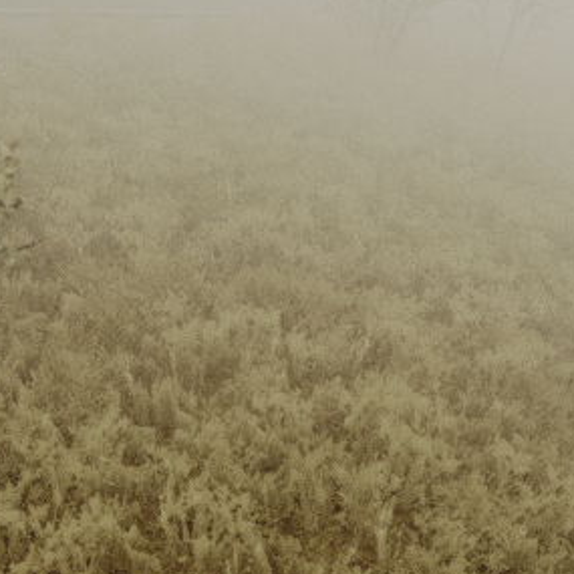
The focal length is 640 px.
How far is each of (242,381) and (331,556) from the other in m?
1.77

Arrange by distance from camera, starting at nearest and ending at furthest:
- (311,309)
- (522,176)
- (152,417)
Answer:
(152,417), (311,309), (522,176)

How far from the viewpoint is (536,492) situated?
4.51m

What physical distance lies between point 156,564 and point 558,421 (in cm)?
335

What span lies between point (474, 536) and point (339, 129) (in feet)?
31.5

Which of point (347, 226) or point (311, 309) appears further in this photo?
point (347, 226)

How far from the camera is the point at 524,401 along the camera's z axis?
17.6ft

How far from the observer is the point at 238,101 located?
13.2 meters

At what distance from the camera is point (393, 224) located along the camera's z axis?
9342 millimetres

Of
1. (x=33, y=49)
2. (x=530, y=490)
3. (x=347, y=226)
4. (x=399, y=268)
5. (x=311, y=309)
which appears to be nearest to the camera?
(x=530, y=490)

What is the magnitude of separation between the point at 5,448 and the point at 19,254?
2.48 m

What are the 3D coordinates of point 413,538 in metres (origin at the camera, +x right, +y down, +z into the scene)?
(0.84, 1.68, 4.02)

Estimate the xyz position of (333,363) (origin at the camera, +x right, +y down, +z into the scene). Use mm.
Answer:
(448, 721, 5892)

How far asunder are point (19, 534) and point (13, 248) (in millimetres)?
3674

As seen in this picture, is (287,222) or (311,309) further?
(287,222)

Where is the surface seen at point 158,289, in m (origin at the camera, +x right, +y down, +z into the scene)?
(-1.13, 0.07, 6.28)

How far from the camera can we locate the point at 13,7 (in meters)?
18.0

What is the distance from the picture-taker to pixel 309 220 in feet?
26.0

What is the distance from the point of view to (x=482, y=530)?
3.87 m

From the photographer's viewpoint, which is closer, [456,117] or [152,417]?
[152,417]

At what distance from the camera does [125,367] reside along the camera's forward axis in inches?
209

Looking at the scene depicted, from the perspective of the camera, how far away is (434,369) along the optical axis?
214 inches

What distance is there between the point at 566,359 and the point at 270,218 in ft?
12.4
